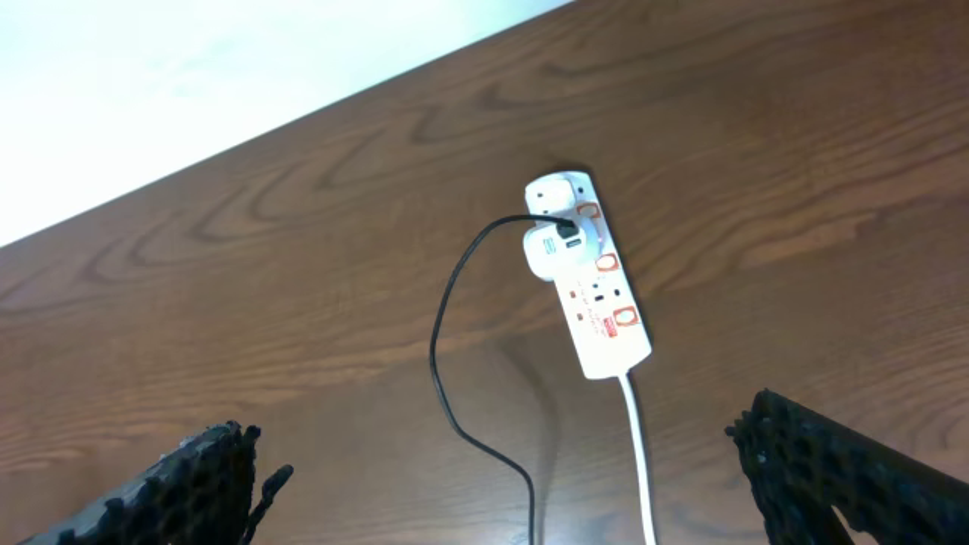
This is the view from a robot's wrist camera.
Question: Measure the sideways offset of the white adapter at column 573, row 259 from the jaws.
Answer: 3.3 inches to the right

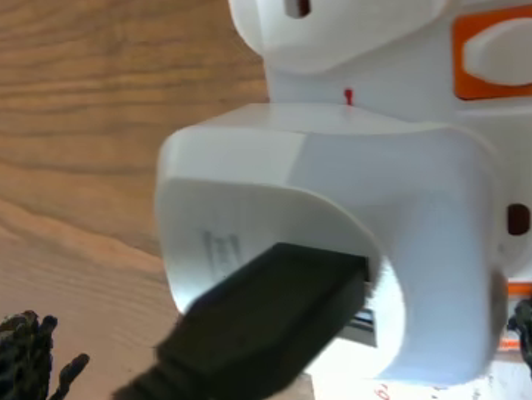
Question: Measure the sideways offset of the white adapter at column 417, row 5 from the jaws.
Answer: 1.1 inches to the right

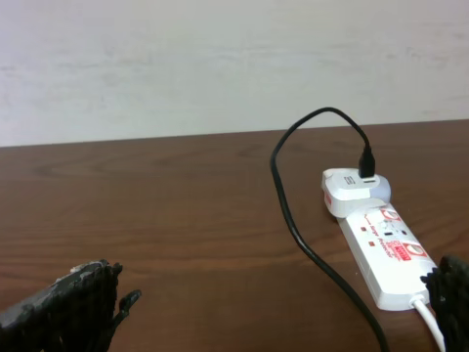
Question: Measure the sideways offset of the white adapter at column 393, row 259 from the jaws.
Answer: 4.5 inches to the right

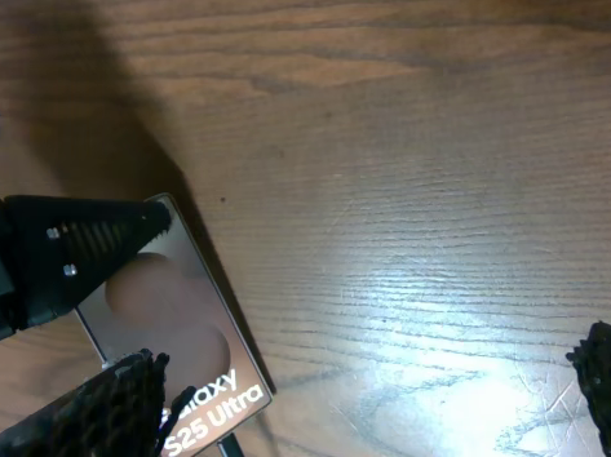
Question: Measure the sideways offset of the phone from the jaws.
Answer: 5.2 inches to the left

